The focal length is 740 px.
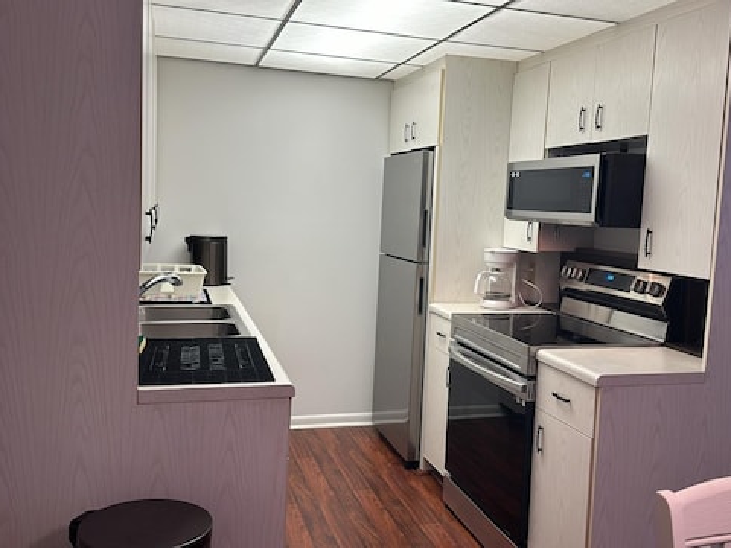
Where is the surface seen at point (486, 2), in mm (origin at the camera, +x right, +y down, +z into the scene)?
(427, -958, 2602)

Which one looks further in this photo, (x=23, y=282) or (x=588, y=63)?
(x=588, y=63)

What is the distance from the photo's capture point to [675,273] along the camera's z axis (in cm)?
256

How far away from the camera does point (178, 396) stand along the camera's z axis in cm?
205

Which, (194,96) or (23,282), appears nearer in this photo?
(23,282)

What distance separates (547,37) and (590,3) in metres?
0.53

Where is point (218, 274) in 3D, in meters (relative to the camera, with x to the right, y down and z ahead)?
(-0.81, 0.00, 4.15)

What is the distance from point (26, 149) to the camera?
189 cm

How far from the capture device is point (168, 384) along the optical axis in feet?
6.84

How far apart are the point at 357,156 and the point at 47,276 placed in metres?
2.73

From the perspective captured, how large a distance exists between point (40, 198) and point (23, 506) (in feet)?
2.63

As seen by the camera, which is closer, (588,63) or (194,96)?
(588,63)

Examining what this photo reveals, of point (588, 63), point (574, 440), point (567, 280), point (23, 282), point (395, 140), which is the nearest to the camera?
point (23, 282)

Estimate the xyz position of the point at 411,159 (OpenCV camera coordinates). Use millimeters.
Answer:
(243, -599, 3864)

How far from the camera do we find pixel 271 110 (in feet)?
14.1

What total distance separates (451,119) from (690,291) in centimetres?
144

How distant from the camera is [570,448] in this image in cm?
250

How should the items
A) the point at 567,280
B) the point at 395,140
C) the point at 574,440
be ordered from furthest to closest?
the point at 395,140 > the point at 567,280 > the point at 574,440

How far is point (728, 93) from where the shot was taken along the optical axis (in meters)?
2.33

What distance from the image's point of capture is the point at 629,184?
2676mm

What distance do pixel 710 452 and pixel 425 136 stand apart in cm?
207

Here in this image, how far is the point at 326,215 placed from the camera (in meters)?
4.47

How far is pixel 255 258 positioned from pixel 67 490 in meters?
2.47
